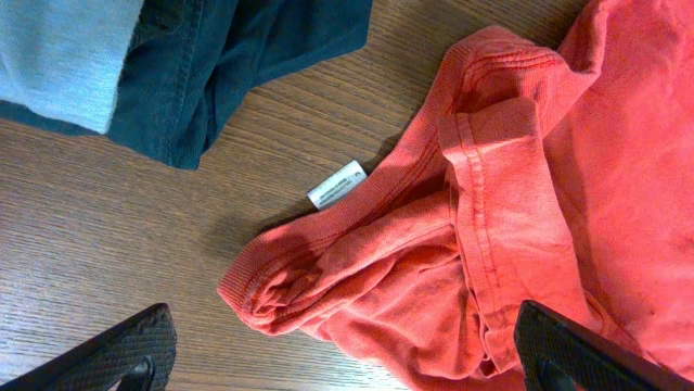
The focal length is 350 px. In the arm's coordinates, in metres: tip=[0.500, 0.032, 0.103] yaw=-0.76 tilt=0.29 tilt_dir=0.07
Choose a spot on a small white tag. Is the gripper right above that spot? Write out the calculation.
Small white tag: at (343, 180)
Spot straight below the gripper: (310, 211)
Error right in the image ≈ 0.019 m
Error up in the image ≈ 0.016 m
Image right, in the arm's axes = (cos(yaw), sin(yaw)) = (cos(-0.76), sin(-0.76)) = (0.725, -0.689)
Image up, in the arm's axes = (-sin(yaw), cos(yaw)) = (0.689, 0.725)
Move = error right × image right + error up × image up = 0.019 × (0.725, -0.689) + 0.016 × (0.689, 0.725) = (0.025, -0.001) m
Goal = tip + move = (0.500, 0.032) + (0.025, -0.001) = (0.525, 0.031) m
Distance to move = √(0.025² + (-0.001)²) = 0.025 m
Lined up (within 0.02 m)? 0.025 ≥ 0.02, so no
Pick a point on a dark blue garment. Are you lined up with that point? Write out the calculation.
Dark blue garment: at (213, 47)
Spot straight below the gripper: (310, 211)
Error right in the image ≈ -0.040 m
Error up in the image ≈ 0.078 m
Image right, in the arm's axes = (cos(yaw), sin(yaw)) = (cos(-0.76), sin(-0.76)) = (0.725, -0.689)
Image up, in the arm's axes = (-sin(yaw), cos(yaw)) = (0.689, 0.725)
Move = error right × image right + error up × image up = -0.040 × (0.725, -0.689) + 0.078 × (0.689, 0.725) = (0.025, 0.084) m
Goal = tip + move = (0.500, 0.032) + (0.025, 0.084) = (0.525, 0.116) m
Distance to move = √(0.025² + 0.084²) = 0.088 m
Lined up (within 0.02 m)? 0.088 ≥ 0.02, so no
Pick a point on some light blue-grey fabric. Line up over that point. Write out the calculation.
Light blue-grey fabric: at (63, 36)
Spot straight below the gripper: (310, 211)
Error right in the image ≈ -0.074 m
Error up in the image ≈ 0.075 m
Image right, in the arm's axes = (cos(yaw), sin(yaw)) = (cos(-0.76), sin(-0.76)) = (0.725, -0.689)
Image up, in the arm's axes = (-sin(yaw), cos(yaw)) = (0.689, 0.725)
Move = error right × image right + error up × image up = -0.074 × (0.725, -0.689) + 0.075 × (0.689, 0.725) = (-0.002, 0.105) m
Goal = tip + move = (0.500, 0.032) + (-0.002, 0.105) = (0.498, 0.137) m
Distance to move = √((-0.002)² + 0.105²) = 0.105 m
Already lined up (within 0.02 m)? 0.105 ≥ 0.02, so no
